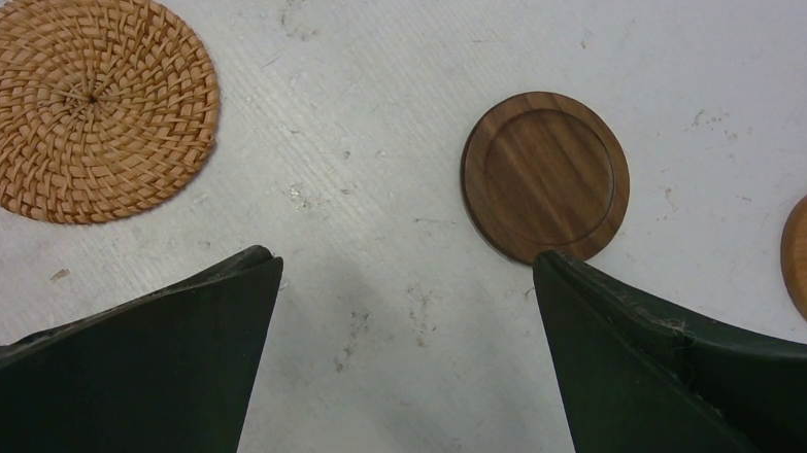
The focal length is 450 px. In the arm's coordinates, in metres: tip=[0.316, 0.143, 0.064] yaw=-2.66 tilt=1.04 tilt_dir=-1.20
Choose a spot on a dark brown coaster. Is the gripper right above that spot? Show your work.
Dark brown coaster: pixel (545, 169)
Going straight down, the gripper lands at: (382, 265)
Offset right in the image: about 0.080 m
Offset up in the image: about 0.047 m
Image right, in the arm's axes = (cos(yaw), sin(yaw)) = (cos(-2.66), sin(-2.66)) = (-0.886, -0.463)
Image up, in the arm's axes = (-sin(yaw), cos(yaw)) = (0.463, -0.886)
Move = offset right * image right + offset up * image up = 0.080 * (-0.886, -0.463) + 0.047 * (0.463, -0.886) = (-0.049, -0.079) m
New position = tip + move = (0.316, 0.143) + (-0.049, -0.079) = (0.267, 0.064) m
Distance to move = sqrt((-0.049)^2 + (-0.079)^2) = 0.093 m
Lined up (within 0.02 m)? 0.093 >= 0.02, so no
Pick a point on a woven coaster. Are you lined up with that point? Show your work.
Woven coaster: pixel (99, 90)
Going straight down, the gripper lands at: (382, 265)
Offset right in the image: about -0.125 m
Offset up in the image: about 0.074 m
Image right, in the arm's axes = (cos(yaw), sin(yaw)) = (cos(-2.66), sin(-2.66)) = (-0.886, -0.463)
Image up, in the arm's axes = (-sin(yaw), cos(yaw)) = (0.463, -0.886)
Move = offset right * image right + offset up * image up = -0.125 * (-0.886, -0.463) + 0.074 * (0.463, -0.886) = (0.145, -0.008) m
New position = tip + move = (0.316, 0.143) + (0.145, -0.008) = (0.461, 0.135) m
Distance to move = sqrt(0.145^2 + (-0.008)^2) = 0.145 m
Lined up (within 0.02 m)? 0.145 >= 0.02, so no
